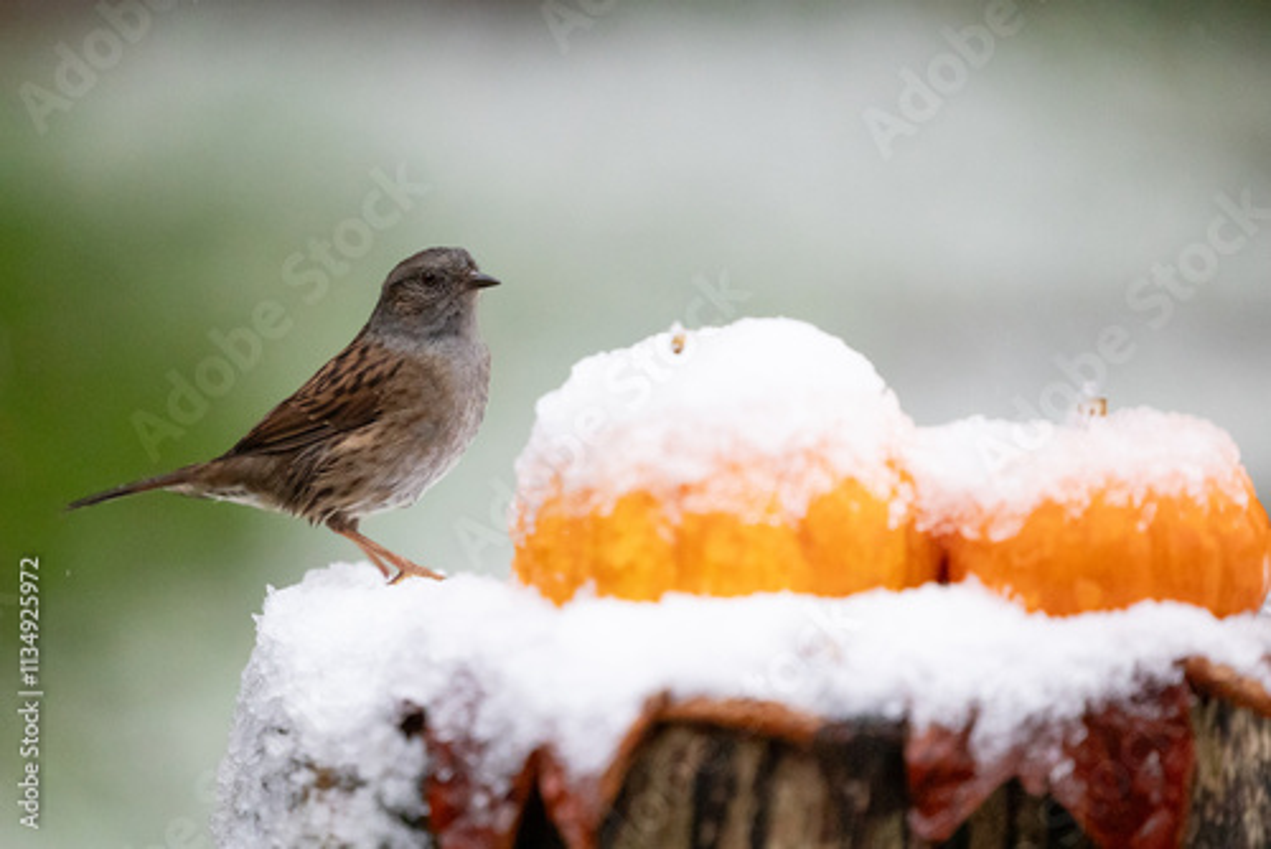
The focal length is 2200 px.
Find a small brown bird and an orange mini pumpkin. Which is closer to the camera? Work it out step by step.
Small brown bird: pixel (364, 415), depth ~ 67.5 cm
Orange mini pumpkin: pixel (718, 474), depth ~ 51.4 cm
Depths: 51.4 < 67.5
Closer to the camera: orange mini pumpkin
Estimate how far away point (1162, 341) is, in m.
0.834
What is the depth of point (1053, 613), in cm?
51.3
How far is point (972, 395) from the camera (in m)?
0.799
